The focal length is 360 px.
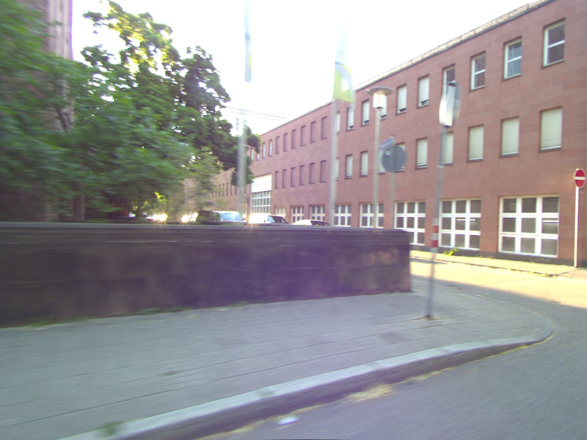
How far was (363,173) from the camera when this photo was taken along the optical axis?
21.8m

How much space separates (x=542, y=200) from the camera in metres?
13.0

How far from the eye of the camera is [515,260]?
13014 millimetres

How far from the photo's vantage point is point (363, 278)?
21.7 ft

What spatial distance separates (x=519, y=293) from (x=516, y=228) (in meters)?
7.63

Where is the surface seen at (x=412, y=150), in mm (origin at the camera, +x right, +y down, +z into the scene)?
(6171, -3470, 18522)

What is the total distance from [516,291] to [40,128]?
10295mm

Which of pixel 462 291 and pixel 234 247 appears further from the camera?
pixel 462 291

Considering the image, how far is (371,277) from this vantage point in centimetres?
670

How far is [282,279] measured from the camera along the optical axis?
5.84 meters

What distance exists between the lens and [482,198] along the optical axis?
14954 millimetres

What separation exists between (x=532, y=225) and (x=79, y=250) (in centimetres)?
1467

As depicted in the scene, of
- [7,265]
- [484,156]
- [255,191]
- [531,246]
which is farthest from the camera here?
[255,191]

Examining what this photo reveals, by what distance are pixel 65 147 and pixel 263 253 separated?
5.35 metres

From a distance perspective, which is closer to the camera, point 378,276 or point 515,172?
point 378,276

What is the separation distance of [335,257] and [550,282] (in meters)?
6.23

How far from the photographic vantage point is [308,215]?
27692 millimetres

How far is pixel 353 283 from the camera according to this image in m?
6.53

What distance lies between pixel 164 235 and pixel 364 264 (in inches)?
138

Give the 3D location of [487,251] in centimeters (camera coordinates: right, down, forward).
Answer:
(811, 127, 1475)

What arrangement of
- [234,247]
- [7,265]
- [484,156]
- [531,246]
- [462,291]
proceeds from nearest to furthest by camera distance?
[7,265] < [234,247] < [462,291] < [531,246] < [484,156]

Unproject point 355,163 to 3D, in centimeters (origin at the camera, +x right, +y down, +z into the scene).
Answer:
(391, -341, 2247)

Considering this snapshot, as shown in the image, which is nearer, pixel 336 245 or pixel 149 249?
pixel 149 249
